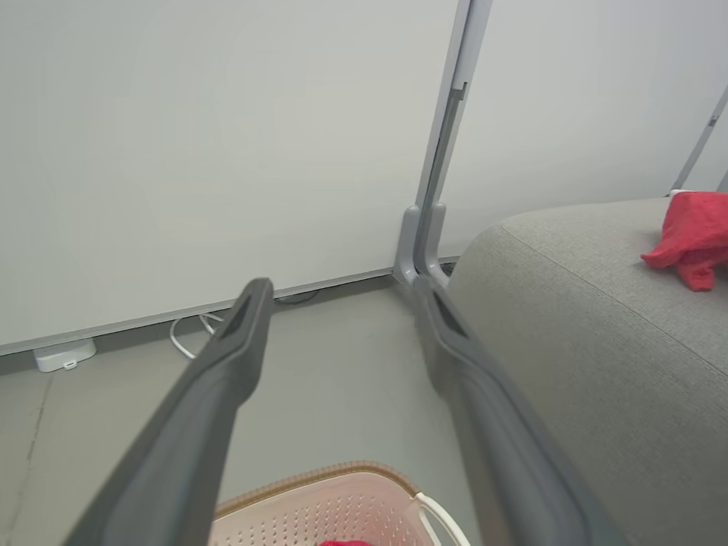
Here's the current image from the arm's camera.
How far away does point (373, 266) sit from the point where this was shot? Give it in inches. Leave out the unit.
35.0
How far away does point (409, 193) sit from the point where this was shot? Give it in inches. Leave out the unit.
32.2
How far away does point (516, 111) sit from the point where this was shot? Give it in inches. Leave out the unit.
32.5
How far away does point (400, 395) sit from the point where this was shot? Give it in inches. Leave out the unit.
27.6
How far away does point (633, 497) sit from the point where this was shot? Give it in inches. Leave out the unit.
15.6
How far away does point (50, 23) sit from the point where this was shot? Give it in inches. Leave out the unit.
15.9
I'm wondering how far point (50, 23) is from point (516, 111). Give it in inches. Leave out the unit.
33.0
Distance of point (26, 369) from the lens? Give it in inches. Leave out the unit.
24.8
